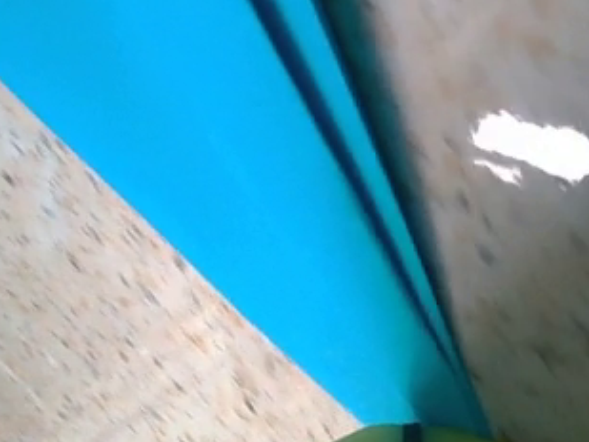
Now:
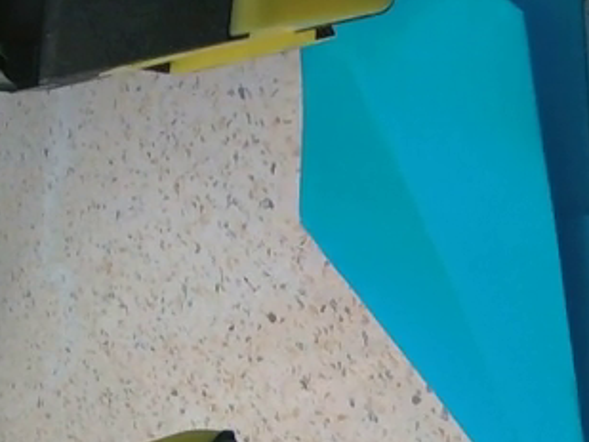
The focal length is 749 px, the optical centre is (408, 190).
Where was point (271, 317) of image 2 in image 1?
[8, 178]
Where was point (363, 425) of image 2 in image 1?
[145, 309]
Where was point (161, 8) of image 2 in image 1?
out of view
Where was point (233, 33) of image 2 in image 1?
moved
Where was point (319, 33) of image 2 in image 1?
out of view
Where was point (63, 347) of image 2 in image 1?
out of view
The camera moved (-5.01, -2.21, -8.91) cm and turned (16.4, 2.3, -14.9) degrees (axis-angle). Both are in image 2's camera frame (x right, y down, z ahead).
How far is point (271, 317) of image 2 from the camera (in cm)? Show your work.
Same point in image 1: (8, 178)
Lens distortion: small
With the camera's turn undone = (8, 178) rotated by (-16.4, -2.3, 14.9) degrees = (-50, 284)
Disparity in x = -50 − 271 = -321 px
Pixels from centre = -50 − 408 = -458 px
Depth = (focal length × move right − pixels from centre × move ahead) ÷ disparity = (749 × (-5.01) − (-458) × (-8.91)) ÷ (-321) = (-3752.49 − 4080.78) ÷ (-321) = -7833.27 ÷ (-321) = 24.4 cm
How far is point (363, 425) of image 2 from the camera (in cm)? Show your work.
Same point in image 1: (145, 309)
Lens distortion: small
With the camera's turn undone = (145, 309) rotated by (-16.4, -2.3, 14.9) degrees = (35, 461)
Disparity in x = 35 − 363 = -328 px
Pixels from centre = 35 − 408 = -373 px
Depth = (focal length × move right − pixels from centre × move ahead) ÷ disparity = (749 × (-5.01) − (-373) × (-8.91)) ÷ (-328) = (-3752.49 − 3323.43) ÷ (-328) = -7075.92 ÷ (-328) = 21.6 cm
